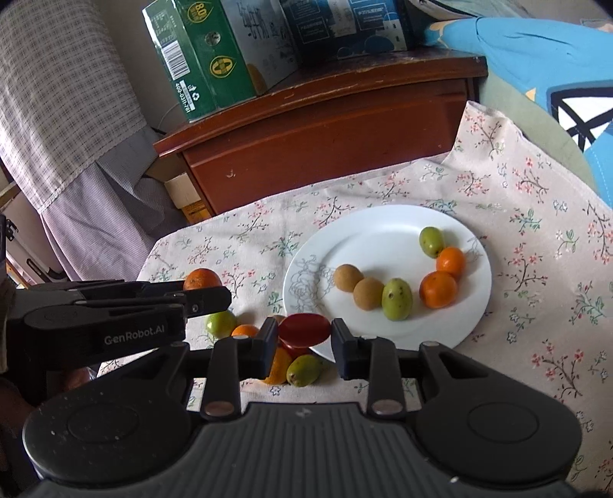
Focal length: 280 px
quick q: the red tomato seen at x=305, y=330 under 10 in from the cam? yes
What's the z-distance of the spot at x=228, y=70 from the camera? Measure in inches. approximately 11.8 in
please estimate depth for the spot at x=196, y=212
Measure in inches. approximately 24.8 in
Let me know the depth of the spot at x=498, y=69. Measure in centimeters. approximately 23.2 cm
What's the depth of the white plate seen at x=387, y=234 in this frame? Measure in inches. approximately 12.4 in
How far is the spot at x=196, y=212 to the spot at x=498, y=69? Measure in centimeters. approximately 64.6 cm
